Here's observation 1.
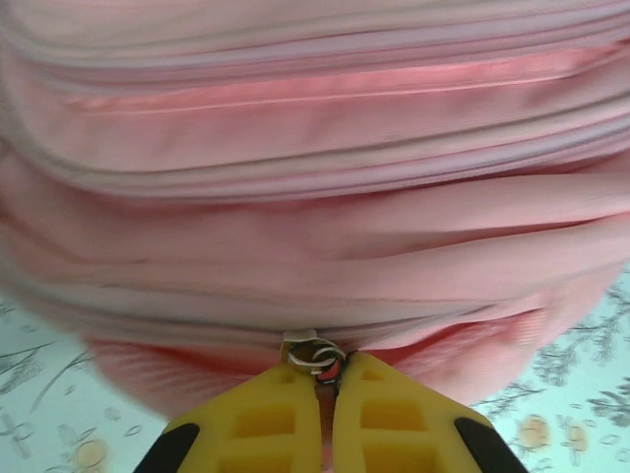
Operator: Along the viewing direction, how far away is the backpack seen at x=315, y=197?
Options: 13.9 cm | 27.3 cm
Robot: 13.9 cm
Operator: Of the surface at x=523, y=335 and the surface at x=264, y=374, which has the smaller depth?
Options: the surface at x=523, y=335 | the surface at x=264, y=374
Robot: the surface at x=264, y=374
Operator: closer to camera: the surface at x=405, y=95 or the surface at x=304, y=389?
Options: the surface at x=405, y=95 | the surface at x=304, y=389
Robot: the surface at x=304, y=389
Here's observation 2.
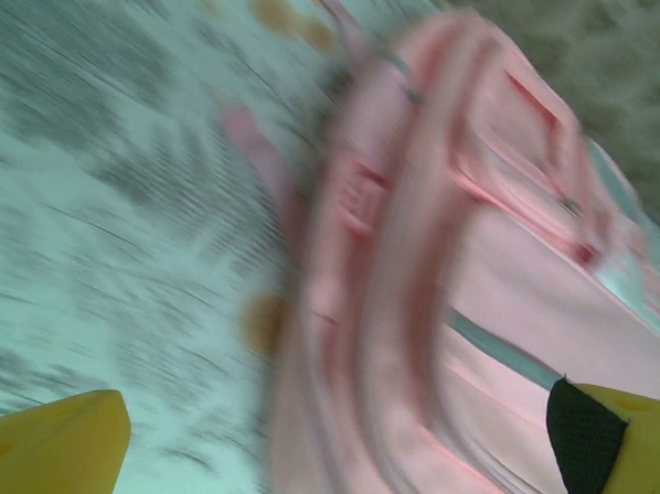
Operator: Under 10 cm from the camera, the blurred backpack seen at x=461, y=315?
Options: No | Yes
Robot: No
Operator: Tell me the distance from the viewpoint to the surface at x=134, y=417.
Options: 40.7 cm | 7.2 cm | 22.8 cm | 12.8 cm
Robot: 22.8 cm
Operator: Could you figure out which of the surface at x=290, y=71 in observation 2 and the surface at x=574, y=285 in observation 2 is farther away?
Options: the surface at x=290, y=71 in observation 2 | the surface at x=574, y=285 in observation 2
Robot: the surface at x=290, y=71 in observation 2
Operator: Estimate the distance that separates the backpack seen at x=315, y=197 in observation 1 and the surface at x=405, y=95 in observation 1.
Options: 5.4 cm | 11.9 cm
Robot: 5.4 cm
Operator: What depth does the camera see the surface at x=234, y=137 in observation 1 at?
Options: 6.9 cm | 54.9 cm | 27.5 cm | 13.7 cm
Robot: 13.7 cm
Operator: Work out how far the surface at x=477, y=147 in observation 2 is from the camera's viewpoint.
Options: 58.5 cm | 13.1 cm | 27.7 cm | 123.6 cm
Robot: 27.7 cm
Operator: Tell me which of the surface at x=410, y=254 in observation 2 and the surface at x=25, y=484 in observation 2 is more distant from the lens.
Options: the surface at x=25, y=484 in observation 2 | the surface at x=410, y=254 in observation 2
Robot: the surface at x=410, y=254 in observation 2
